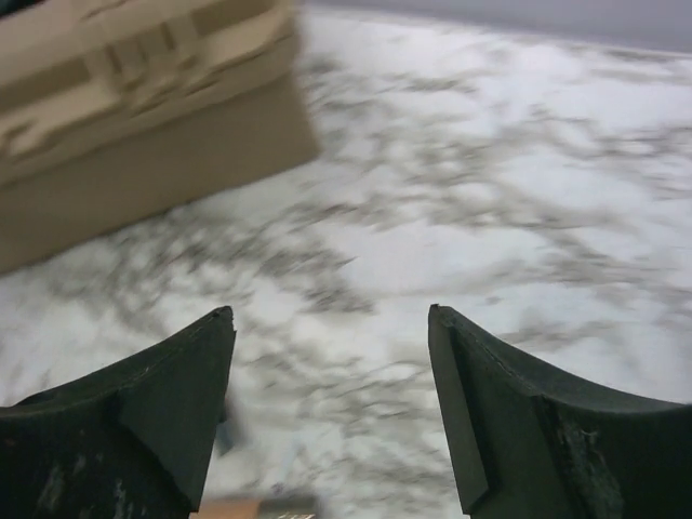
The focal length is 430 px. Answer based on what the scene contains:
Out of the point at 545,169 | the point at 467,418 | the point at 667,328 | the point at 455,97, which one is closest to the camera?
the point at 467,418

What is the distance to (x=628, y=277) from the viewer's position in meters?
0.36

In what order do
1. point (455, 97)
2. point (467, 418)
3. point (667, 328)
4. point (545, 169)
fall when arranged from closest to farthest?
1. point (467, 418)
2. point (667, 328)
3. point (545, 169)
4. point (455, 97)

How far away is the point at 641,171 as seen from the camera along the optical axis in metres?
0.39

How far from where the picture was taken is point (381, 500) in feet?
1.12

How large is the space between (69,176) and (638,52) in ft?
1.81

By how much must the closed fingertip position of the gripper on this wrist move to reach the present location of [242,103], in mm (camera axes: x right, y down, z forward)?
(-74, -139, 167)

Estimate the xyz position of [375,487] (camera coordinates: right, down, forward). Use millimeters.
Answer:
(22, 184, 346)

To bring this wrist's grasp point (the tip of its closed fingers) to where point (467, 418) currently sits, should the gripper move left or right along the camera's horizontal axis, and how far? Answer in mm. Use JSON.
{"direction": "right", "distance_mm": 35}

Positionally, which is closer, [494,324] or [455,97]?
[494,324]

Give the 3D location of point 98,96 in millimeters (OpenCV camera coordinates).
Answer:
(-162, -107, 270)

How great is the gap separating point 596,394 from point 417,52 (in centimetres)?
47.1

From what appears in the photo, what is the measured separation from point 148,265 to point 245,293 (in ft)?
0.38

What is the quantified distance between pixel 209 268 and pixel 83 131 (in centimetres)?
17.9

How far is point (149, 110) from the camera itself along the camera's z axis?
283 millimetres

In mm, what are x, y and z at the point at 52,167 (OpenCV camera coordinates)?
(-240, -77, 338)

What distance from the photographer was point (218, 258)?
431 mm

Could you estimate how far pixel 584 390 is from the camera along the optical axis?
75mm

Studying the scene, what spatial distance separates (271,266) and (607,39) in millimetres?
416

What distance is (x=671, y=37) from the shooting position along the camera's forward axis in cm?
41.0

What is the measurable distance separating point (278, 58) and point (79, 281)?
0.34 m

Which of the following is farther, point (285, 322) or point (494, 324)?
point (285, 322)

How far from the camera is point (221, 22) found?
258 mm

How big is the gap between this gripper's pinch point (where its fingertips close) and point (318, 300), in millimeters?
253

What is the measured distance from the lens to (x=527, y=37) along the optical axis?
450mm

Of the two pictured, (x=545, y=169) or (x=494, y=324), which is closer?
(x=494, y=324)

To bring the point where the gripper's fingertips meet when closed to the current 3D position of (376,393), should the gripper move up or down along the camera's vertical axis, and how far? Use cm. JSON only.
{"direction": "down", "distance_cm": 9.4}
